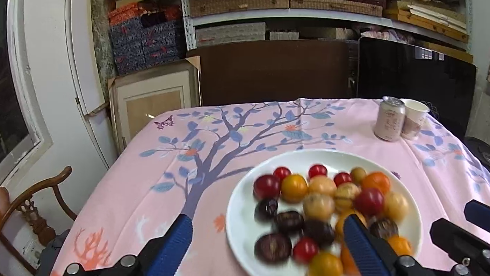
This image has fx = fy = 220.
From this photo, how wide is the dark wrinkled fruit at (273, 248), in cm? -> Somewhere near 4.1 cm.
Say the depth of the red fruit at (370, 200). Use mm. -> Close to 237 mm.
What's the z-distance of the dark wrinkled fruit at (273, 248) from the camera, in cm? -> About 22.0 cm.
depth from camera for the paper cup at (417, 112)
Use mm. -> Close to 392 mm.
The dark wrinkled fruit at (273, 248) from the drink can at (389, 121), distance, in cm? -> Roughly 37.2 cm.
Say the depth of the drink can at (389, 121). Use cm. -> Depth: 41.2 cm.
